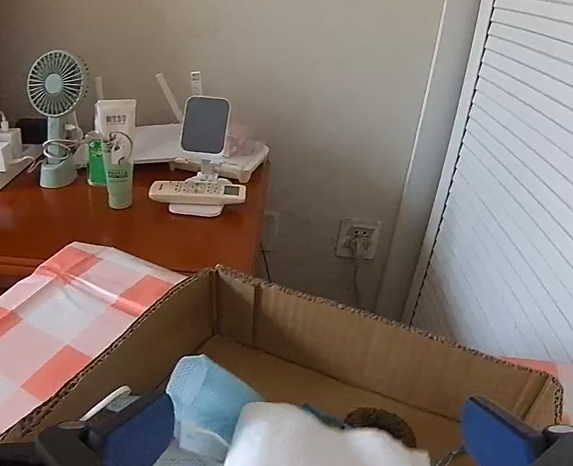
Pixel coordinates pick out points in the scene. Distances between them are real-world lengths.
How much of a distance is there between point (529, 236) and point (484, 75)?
326mm

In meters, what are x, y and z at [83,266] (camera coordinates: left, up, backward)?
(0.201, -0.030, -0.464)

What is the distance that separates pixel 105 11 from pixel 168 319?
2.367 ft

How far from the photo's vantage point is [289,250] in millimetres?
1061

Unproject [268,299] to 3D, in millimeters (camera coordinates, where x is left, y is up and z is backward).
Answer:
(13, -46, -346)

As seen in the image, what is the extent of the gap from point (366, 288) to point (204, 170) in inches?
19.96

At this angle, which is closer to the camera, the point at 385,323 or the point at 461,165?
the point at 385,323

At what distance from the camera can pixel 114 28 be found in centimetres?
82.4

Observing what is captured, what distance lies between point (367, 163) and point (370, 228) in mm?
145

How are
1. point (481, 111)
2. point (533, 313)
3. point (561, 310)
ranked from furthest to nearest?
point (481, 111)
point (533, 313)
point (561, 310)

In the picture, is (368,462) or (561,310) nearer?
(368,462)

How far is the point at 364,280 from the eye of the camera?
3.567 ft

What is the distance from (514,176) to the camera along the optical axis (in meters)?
0.644

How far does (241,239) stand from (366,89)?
1.365 feet

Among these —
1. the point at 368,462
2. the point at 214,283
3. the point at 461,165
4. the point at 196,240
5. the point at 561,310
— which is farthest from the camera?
the point at 461,165

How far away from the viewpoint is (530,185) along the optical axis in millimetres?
595

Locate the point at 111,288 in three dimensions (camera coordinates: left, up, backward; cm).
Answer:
(16.2, -4.8, -43.7)

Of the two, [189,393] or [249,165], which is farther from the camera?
[249,165]

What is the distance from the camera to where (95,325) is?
394mm

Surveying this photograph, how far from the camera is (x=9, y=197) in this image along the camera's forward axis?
2.313 feet

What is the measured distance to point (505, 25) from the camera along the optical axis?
689mm

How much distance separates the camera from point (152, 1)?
805 mm

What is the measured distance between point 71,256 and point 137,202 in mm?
244
